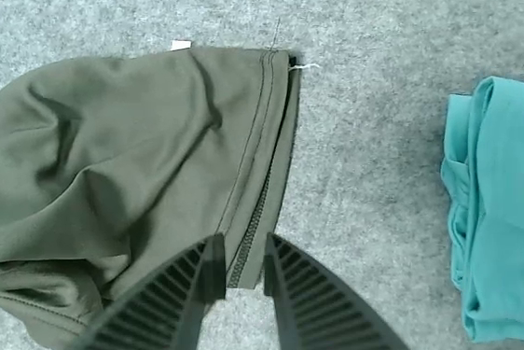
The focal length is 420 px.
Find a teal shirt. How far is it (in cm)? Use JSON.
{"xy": [495, 172], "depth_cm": 22.6}
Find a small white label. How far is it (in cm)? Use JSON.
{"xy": [175, 44], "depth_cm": 28.9}
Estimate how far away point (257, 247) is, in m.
0.277
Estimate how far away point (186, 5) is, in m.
0.294
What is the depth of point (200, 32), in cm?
29.2
